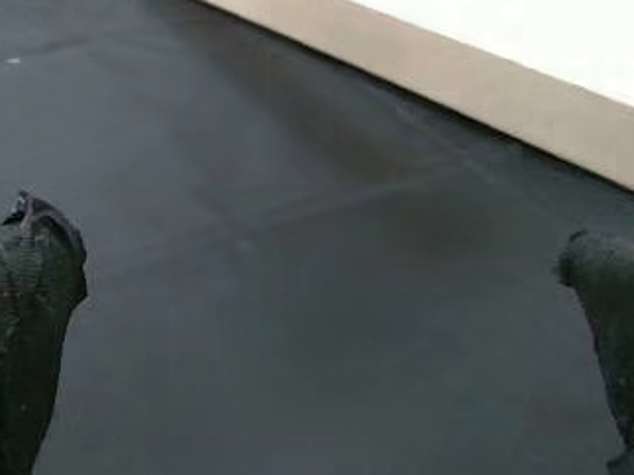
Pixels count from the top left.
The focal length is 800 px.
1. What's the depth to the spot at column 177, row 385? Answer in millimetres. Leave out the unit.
223
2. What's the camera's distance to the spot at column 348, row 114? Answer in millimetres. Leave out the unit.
357
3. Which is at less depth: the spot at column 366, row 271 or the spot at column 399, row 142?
spot at column 366, row 271
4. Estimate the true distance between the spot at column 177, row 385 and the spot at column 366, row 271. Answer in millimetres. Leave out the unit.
76
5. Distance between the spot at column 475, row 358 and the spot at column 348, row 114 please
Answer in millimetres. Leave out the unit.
153
